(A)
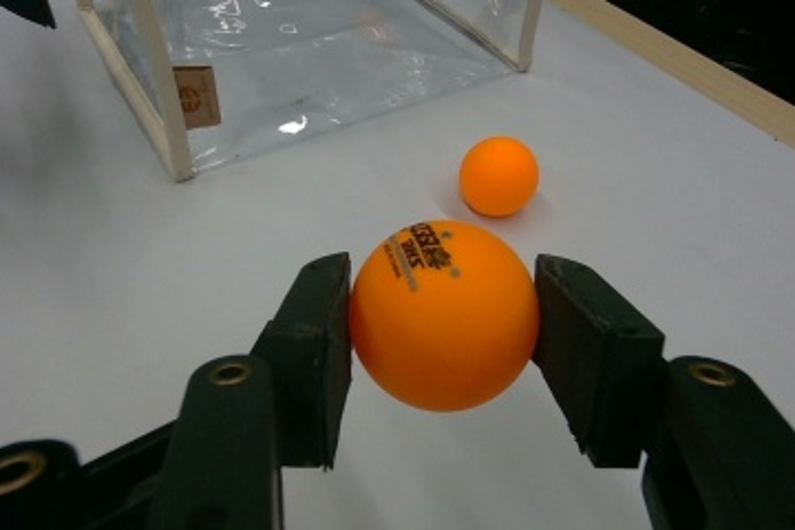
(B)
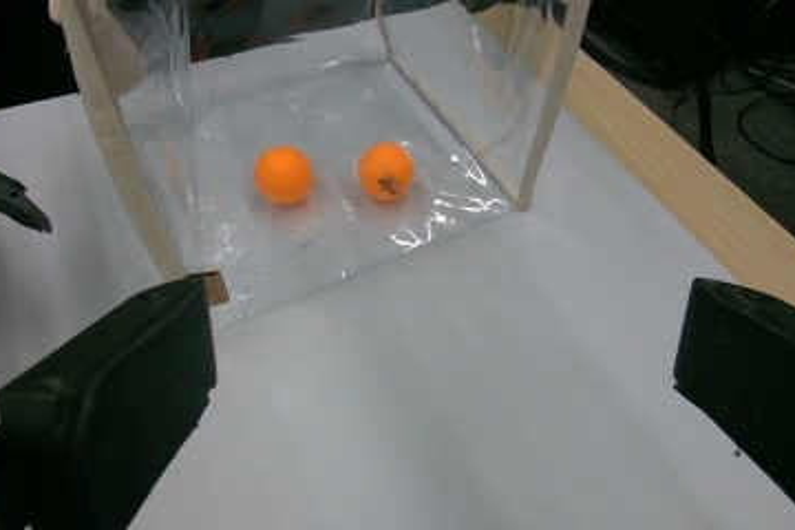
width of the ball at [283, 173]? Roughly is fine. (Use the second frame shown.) 4 centimetres
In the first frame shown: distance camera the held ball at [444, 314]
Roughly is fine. 7 centimetres
